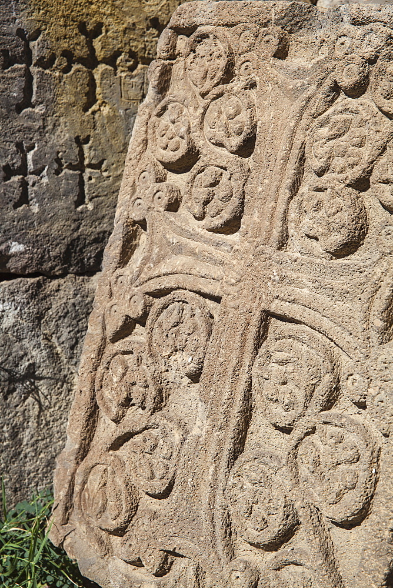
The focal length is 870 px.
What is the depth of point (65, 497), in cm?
135.0
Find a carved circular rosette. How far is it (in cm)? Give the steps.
Pixel: (336, 466)
Edge pixels: (322, 413), (352, 523)
Size in the image = sqrt((352 - 322)^2 + (523 - 413)^2) = 114 px
Actual size ≈ 14.5 cm
Depth = focal length * actual size / size in the image = 870 * 14.5 / 114 = 110.7 cm
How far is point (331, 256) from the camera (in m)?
1.155
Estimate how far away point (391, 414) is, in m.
1.089
